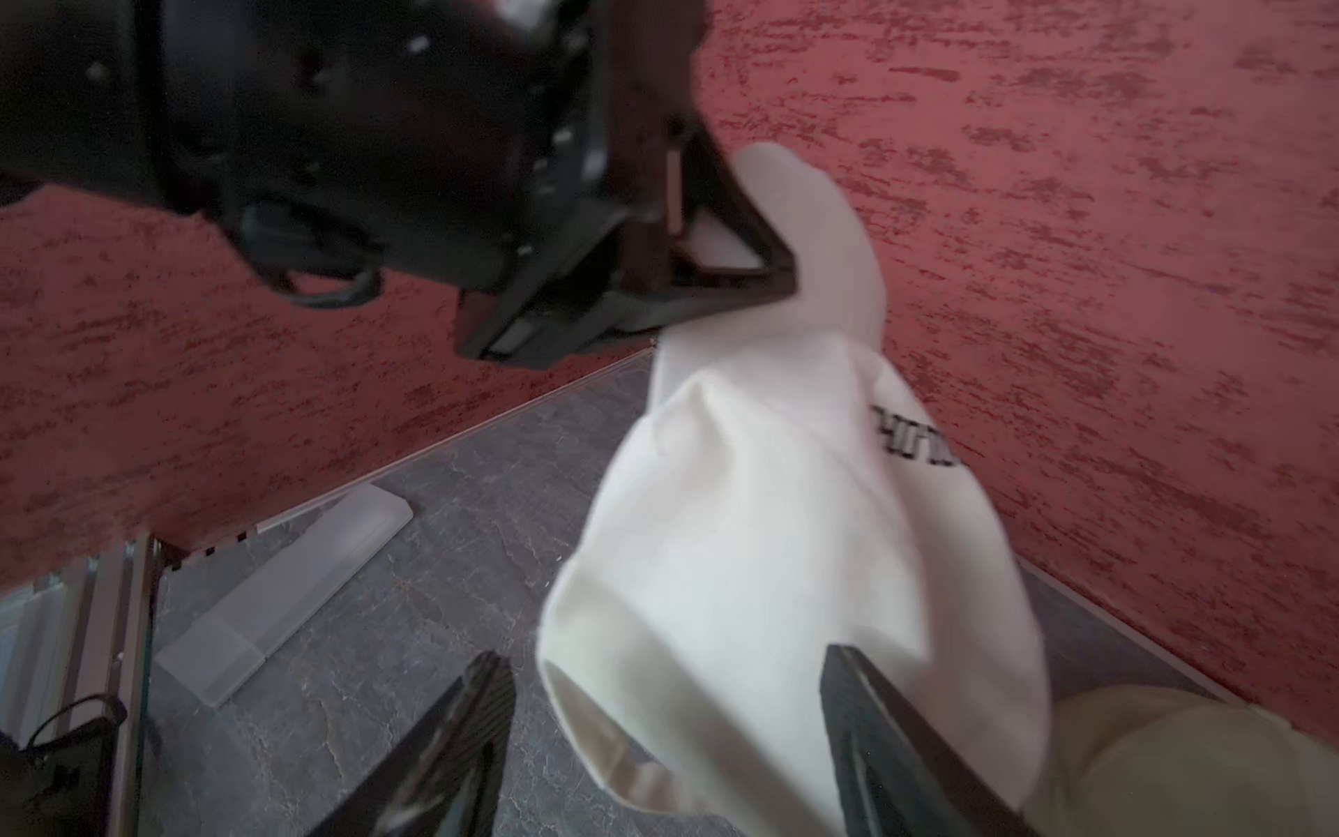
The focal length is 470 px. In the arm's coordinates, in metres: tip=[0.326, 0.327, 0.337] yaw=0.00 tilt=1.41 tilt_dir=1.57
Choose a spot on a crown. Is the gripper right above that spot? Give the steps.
Crown: at (761, 545)
Going straight down, the gripper lands at: (666, 742)
Offset right in the image ≈ 0.025 m
Offset up in the image ≈ 0.030 m
Image right, in the arm's axes = (cos(yaw), sin(yaw)) = (cos(0.00), sin(0.00)) = (1.000, 0.000)
Image up, in the arm's axes = (-sin(yaw), cos(yaw)) = (0.000, 1.000)
Move = offset right * image right + offset up * image up = 0.025 * (1.000, 0.000) + 0.030 * (0.000, 1.000) = (0.025, 0.030) m
New position = tip + move = (0.326, 0.327) + (0.025, 0.030) = (0.351, 0.357) m
Distance to move = sqrt(0.025^2 + 0.030^2) = 0.039 m
Lined up (within 0.02 m)? 0.039 >= 0.02, so no
